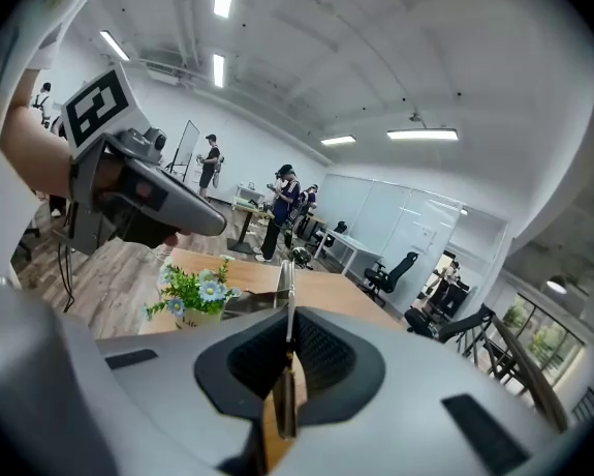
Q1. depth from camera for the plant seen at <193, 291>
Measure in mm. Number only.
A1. 275

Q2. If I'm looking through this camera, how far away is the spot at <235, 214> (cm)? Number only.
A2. 385.6

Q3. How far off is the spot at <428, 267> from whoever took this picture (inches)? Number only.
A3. 90.0

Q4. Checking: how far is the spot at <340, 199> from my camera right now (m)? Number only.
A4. 4.471

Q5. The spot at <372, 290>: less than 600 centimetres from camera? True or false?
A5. True.

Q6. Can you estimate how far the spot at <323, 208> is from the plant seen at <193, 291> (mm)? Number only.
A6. 4933

